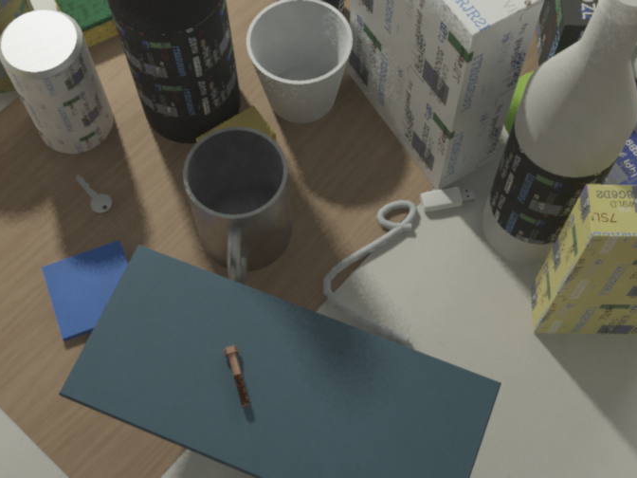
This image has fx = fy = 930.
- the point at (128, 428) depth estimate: 714 mm
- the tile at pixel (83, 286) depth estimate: 756 mm
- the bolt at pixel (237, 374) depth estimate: 622 mm
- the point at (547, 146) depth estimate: 612 mm
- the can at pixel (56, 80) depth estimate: 715 mm
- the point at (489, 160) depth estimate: 806 mm
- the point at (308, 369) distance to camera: 630 mm
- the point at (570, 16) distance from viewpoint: 756 mm
